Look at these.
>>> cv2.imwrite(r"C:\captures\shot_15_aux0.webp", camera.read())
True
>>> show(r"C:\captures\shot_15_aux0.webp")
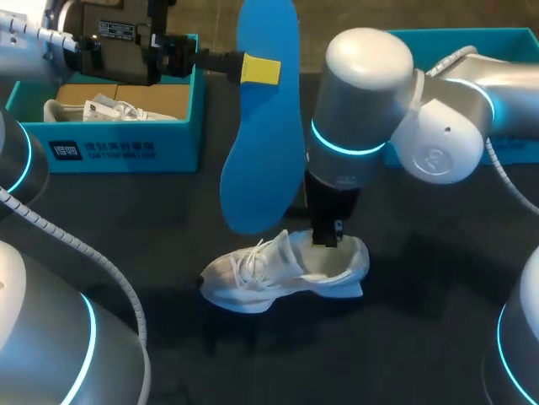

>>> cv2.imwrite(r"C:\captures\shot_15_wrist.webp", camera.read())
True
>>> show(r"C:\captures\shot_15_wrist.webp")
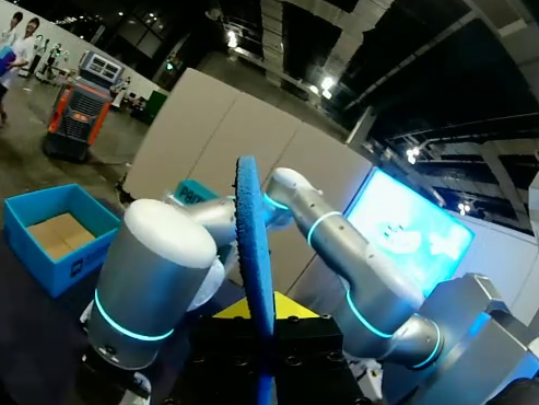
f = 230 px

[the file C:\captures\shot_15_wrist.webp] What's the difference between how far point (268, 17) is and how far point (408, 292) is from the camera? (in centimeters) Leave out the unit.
400

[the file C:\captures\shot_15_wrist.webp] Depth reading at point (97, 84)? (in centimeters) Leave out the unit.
210

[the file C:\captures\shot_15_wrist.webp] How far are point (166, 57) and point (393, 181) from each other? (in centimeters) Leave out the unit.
767

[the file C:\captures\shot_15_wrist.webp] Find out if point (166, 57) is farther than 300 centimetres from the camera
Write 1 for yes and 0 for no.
1

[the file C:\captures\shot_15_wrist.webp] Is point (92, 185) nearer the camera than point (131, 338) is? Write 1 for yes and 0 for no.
0

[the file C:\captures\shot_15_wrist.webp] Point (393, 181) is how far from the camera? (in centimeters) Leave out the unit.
173

